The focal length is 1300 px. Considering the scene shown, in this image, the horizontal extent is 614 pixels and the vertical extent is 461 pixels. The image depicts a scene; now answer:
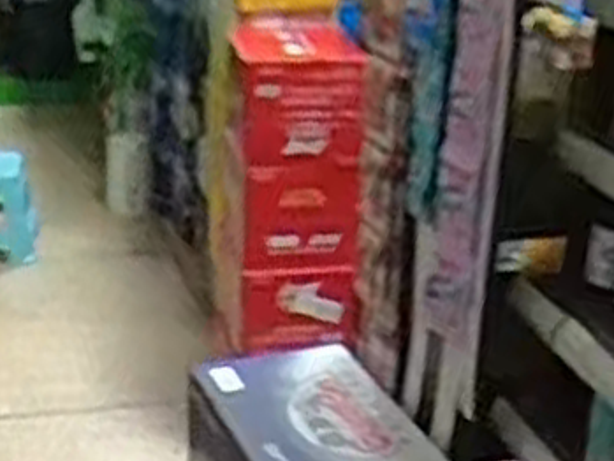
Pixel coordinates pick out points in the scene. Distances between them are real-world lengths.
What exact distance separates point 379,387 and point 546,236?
0.313 meters

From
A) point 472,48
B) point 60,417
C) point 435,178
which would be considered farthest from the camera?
point 60,417

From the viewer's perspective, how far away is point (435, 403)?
1.625 meters

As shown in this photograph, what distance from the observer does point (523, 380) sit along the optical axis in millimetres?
1507

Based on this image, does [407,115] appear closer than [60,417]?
Yes

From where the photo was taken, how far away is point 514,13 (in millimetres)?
1242

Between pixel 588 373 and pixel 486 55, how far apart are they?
351 millimetres

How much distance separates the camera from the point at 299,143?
6.777ft

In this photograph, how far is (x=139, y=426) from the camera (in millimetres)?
2542

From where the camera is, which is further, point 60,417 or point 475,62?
point 60,417

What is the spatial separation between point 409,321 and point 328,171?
55.0cm

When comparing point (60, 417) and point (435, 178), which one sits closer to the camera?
point (435, 178)

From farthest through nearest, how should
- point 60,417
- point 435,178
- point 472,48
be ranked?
point 60,417, point 435,178, point 472,48

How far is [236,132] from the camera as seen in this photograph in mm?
2208

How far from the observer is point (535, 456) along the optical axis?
1590 mm

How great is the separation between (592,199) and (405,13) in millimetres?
278

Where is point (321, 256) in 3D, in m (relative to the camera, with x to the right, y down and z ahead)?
(0.024, 0.045, 2.302)

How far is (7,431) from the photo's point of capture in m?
2.522

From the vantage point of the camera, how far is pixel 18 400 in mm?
2618

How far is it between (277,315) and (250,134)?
1.198 ft

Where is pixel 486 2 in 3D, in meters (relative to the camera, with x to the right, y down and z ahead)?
(0.169, -0.216, 1.277)

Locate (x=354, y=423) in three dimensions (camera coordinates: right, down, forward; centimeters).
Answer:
(6.0, 24.3, 164.7)

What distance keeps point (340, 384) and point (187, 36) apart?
1.363 meters
